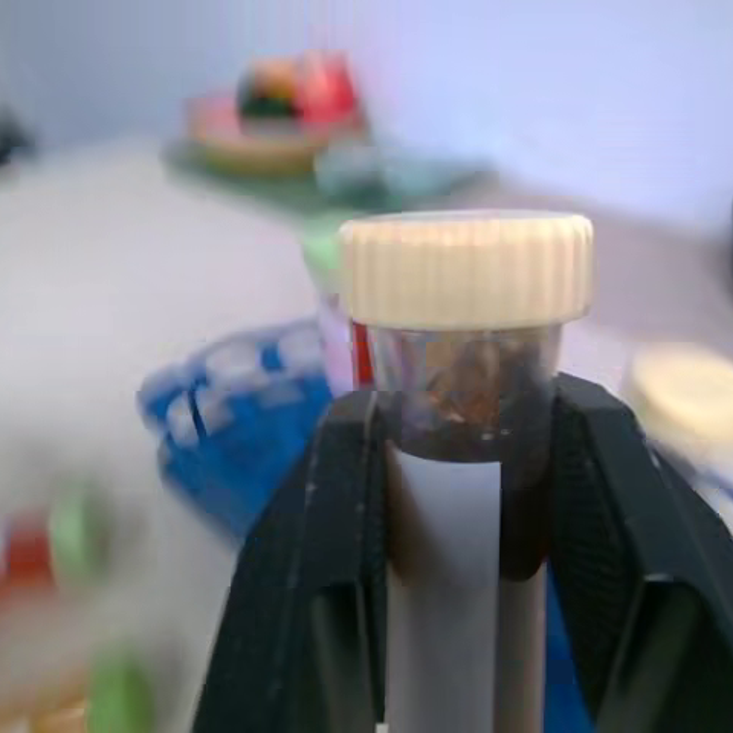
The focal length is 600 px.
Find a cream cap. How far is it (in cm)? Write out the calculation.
Position in the image: (448, 271)
Opposite edges: (344, 270), (591, 270)
Size in pixels = 591 - 344 = 247 px
Actual size ≈ 3.0 cm
Distance = focal length · actual size / size in pixels = 600 · 3.0 / 247 = 7.3 cm
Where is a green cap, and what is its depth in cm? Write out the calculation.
Position in the image: (121, 701)
Opposite edges: (89, 693), (151, 693)
Size in pixels = 151 - 89 = 62 px
Actual size ≈ 2.0 cm
Distance = focal length · actual size / size in pixels = 600 · 2.0 / 62 = 19.4 cm
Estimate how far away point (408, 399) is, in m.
0.08
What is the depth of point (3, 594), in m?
0.24
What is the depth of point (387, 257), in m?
0.07
